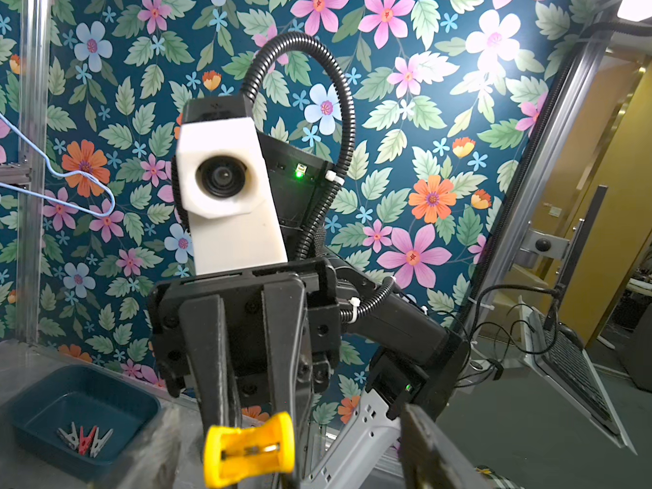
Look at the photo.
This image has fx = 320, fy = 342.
Query: does the tool need to go right to center on the yellow clothespin
1. No
2. Yes
Result: 1
